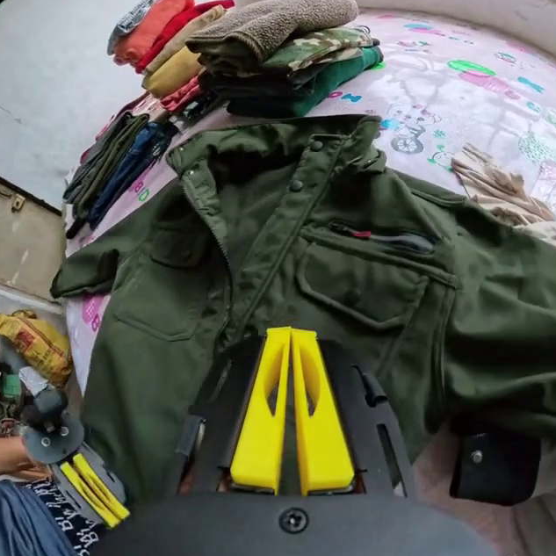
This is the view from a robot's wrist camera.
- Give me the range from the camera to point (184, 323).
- 40.8 cm
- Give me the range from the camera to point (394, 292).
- 28.7 cm
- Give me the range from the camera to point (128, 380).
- 37.0 cm
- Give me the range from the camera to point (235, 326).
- 37.8 cm
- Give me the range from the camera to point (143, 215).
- 58.4 cm
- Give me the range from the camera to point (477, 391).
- 18.8 cm
